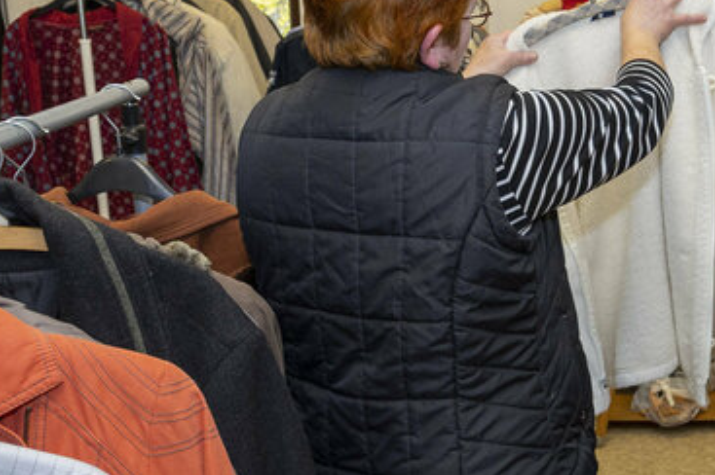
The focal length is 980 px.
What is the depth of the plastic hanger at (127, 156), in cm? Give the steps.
Opposite edges: (137, 105), (138, 210)
Actual size ~ 15.7 cm
Size in the image = sqrt((138 - 137)**2 + (210 - 105)**2) = 105 px
Distance from the camera = focal length * actual size / size in the image = 980 * 15.7 / 105 = 146.5 cm
